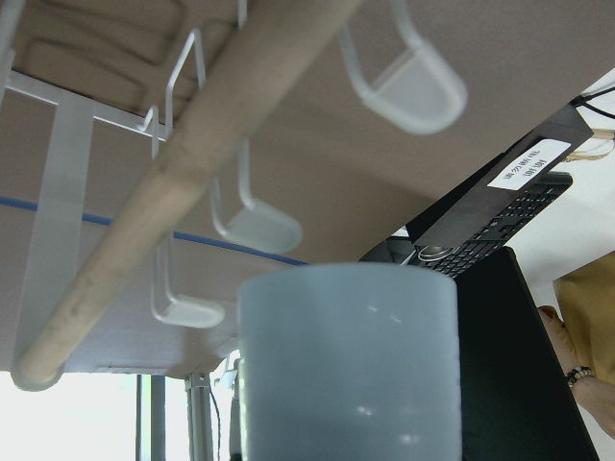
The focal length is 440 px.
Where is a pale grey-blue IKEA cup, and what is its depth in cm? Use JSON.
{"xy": [349, 346], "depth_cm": 12.3}
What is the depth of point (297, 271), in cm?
13.5
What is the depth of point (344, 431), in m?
0.12
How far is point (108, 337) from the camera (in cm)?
58.3
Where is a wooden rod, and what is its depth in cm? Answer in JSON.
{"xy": [265, 58], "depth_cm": 7.6}
